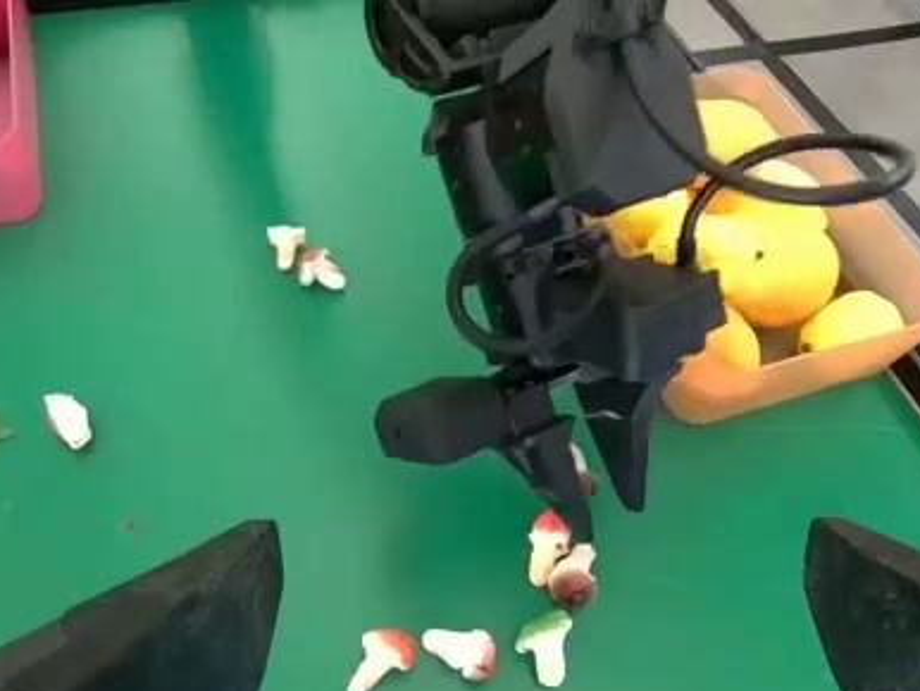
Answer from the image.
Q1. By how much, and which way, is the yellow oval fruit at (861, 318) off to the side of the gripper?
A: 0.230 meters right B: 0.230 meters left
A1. A

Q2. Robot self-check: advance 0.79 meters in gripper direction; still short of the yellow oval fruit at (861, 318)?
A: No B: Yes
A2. A

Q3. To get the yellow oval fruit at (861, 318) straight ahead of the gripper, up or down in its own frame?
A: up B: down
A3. B

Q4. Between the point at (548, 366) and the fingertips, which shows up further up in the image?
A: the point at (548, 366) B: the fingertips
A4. A

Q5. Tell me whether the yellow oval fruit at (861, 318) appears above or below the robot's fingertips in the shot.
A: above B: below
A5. A

